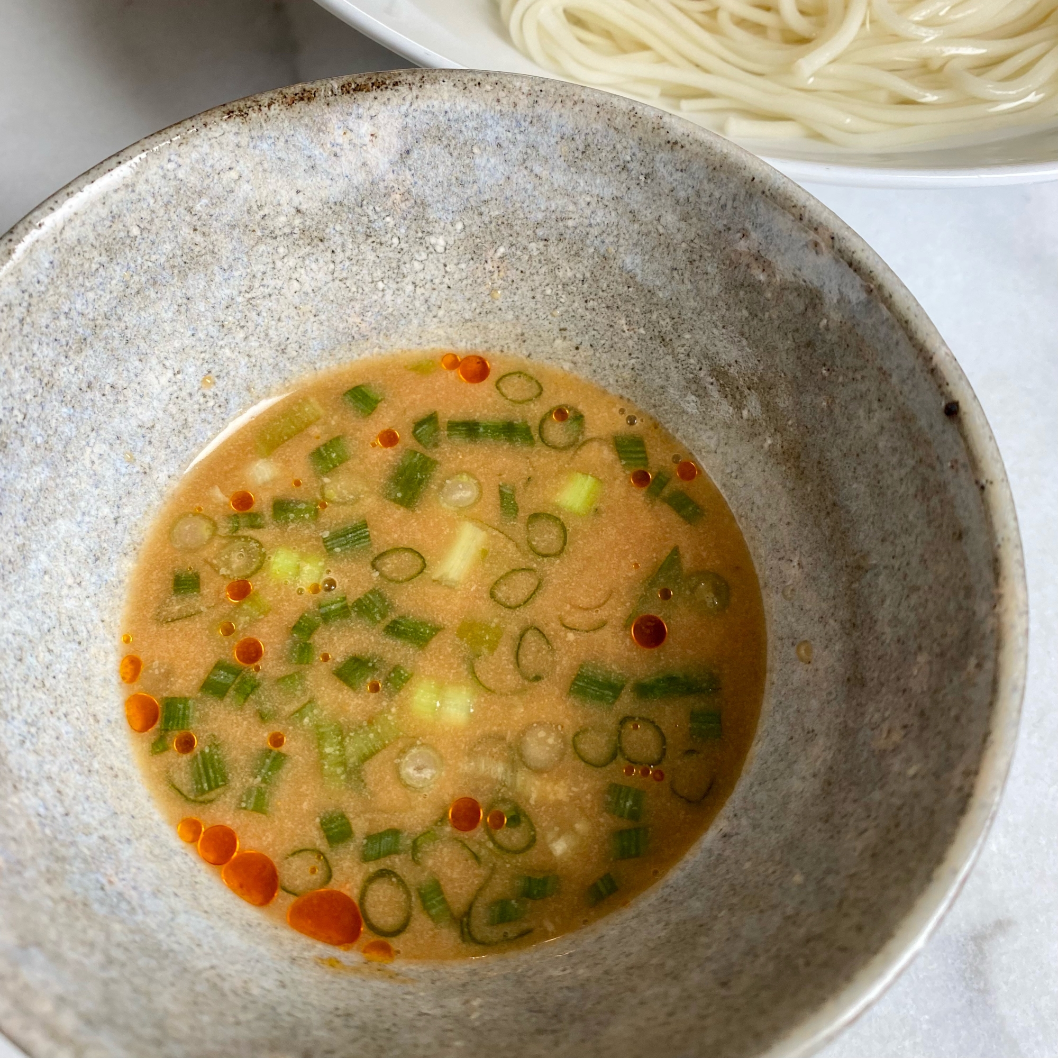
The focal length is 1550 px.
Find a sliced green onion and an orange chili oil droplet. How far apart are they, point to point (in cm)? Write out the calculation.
Sliced green onion: pixel (676, 684), depth ~ 23.3 cm
Orange chili oil droplet: pixel (326, 916), depth ~ 21.8 cm
Difference in the image plane ~ 6.0 cm
Depth difference = 23.3 - 21.8 = 1.5 cm
Straight-line distance = sqrt(difference in the image plane**2 + depth difference**2) = sqrt(6.0**2 + 1.5**2) = 6.2 cm
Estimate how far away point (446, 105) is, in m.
0.225
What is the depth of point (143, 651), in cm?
23.4
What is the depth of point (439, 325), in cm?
25.2
